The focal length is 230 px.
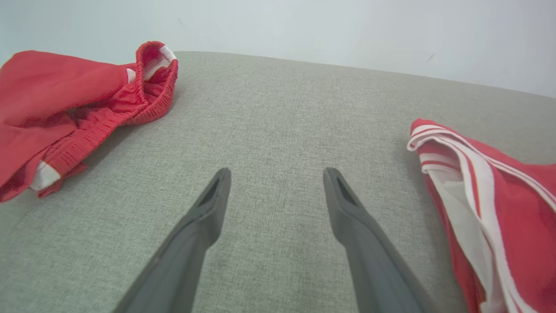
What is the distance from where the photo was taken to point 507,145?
0.232 meters

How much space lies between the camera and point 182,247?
0.219 feet

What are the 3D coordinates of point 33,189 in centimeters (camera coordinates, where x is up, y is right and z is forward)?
(-2.3, -17.7, 15.2)

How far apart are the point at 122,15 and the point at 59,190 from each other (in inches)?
22.58

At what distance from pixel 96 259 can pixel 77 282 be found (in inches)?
0.64

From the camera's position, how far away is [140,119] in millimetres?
220

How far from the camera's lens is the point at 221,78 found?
1.025 ft

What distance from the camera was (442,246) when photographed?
0.151m

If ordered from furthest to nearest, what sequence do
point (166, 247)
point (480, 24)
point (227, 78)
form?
point (480, 24), point (227, 78), point (166, 247)

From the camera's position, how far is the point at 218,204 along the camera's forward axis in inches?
3.47

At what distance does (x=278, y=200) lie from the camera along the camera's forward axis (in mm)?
170

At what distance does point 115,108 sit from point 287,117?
0.575ft

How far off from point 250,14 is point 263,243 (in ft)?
1.763

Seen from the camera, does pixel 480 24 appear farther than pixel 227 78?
Yes

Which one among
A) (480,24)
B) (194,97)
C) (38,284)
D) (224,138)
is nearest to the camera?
(38,284)

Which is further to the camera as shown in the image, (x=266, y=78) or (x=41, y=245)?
(x=266, y=78)

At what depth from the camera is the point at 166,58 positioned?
25.6 centimetres

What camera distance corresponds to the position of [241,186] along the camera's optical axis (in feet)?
0.585

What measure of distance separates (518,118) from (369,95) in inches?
7.50

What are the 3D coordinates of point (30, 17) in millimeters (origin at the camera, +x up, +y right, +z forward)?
(380, -671, 574)

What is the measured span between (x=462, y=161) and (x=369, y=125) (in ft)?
0.330

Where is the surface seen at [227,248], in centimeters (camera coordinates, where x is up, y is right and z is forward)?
(-6.0, -3.3, 14.6)

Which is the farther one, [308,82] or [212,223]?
[308,82]
